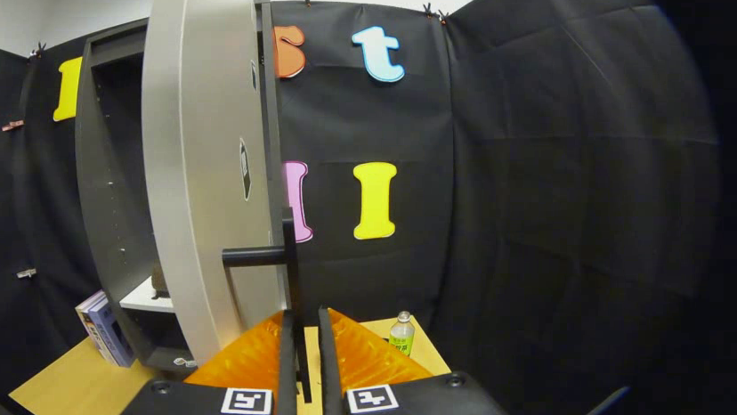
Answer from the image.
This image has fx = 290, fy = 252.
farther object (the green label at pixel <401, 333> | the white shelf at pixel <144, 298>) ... the green label
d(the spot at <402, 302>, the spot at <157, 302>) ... 855 millimeters
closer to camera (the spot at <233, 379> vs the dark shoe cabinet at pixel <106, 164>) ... the spot at <233, 379>
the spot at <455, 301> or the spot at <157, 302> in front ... the spot at <157, 302>
